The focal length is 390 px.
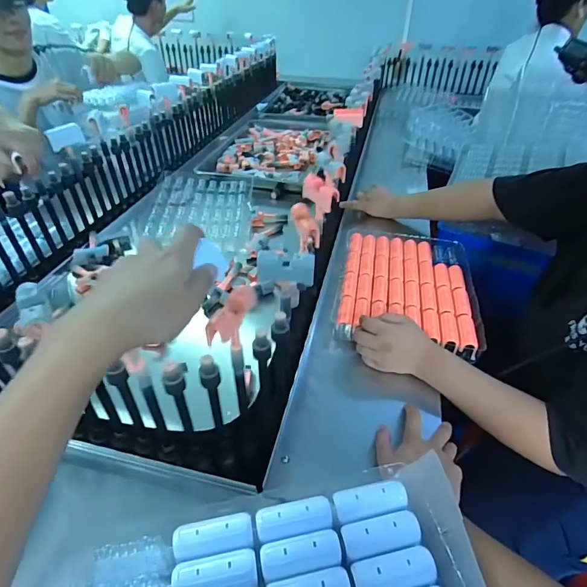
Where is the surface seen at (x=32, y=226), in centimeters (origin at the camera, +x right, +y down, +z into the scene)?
(-57.2, -14.6, 85.0)

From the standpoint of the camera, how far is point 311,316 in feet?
2.47

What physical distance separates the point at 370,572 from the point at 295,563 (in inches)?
2.74

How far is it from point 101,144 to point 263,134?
2.398ft

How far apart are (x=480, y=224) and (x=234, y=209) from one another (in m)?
0.73

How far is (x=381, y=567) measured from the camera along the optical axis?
1.167 feet

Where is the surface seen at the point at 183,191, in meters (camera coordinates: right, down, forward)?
(-0.323, -0.300, 1.141)

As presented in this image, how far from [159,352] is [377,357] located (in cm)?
39.4

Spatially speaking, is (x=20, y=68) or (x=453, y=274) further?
(x=20, y=68)

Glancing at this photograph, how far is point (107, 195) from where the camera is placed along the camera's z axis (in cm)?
106.2

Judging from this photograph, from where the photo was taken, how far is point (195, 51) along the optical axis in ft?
8.07

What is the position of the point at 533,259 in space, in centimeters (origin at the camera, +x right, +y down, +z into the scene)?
(62.1, -8.7, 100.1)

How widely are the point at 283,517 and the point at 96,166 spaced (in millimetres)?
969

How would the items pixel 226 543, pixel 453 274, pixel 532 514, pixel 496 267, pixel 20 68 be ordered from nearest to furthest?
pixel 226 543, pixel 532 514, pixel 453 274, pixel 496 267, pixel 20 68

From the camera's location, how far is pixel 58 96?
46.79 inches

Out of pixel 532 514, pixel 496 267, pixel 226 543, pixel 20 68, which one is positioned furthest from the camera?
pixel 20 68

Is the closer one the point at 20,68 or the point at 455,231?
the point at 455,231

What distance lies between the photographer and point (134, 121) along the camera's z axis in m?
1.15

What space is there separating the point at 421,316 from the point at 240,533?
20.25 inches

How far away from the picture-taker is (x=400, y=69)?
2.38 meters

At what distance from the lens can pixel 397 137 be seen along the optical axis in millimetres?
2042

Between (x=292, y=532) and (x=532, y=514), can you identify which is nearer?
(x=292, y=532)

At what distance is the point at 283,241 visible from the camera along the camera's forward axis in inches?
38.04
